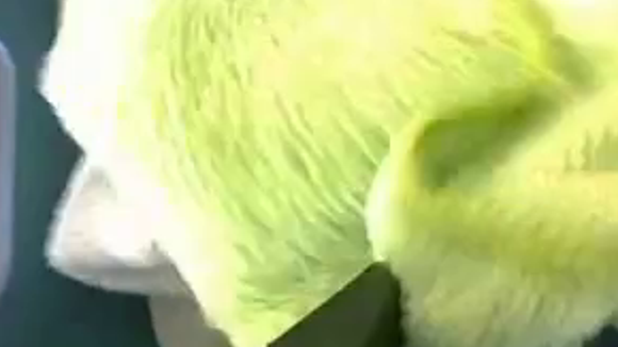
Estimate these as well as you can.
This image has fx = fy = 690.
The distance between the camera and the surface at (459, 226) comes out to 9.0 cm.
The surface at (610, 305) lies at roughly 8.3 cm from the camera.
Of the surface at (62, 67) and the surface at (356, 290), the one farther from the camera is the surface at (62, 67).
The distance between the lens and the surface at (523, 235) is 8.6 cm.
The surface at (508, 120) is at a depth of 9.7 cm.
The z-distance from the camera to the surface at (90, 77) is 12.7 cm.
